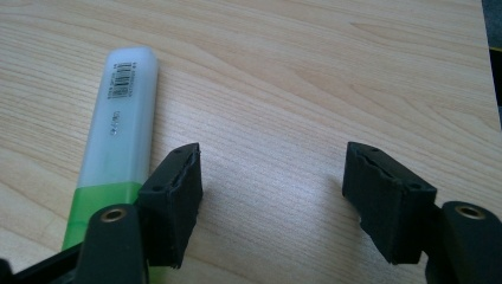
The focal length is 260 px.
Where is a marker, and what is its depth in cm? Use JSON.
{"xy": [115, 163], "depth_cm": 9.6}
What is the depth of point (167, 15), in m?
0.17
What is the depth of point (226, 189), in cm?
10.8
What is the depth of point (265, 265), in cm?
9.3
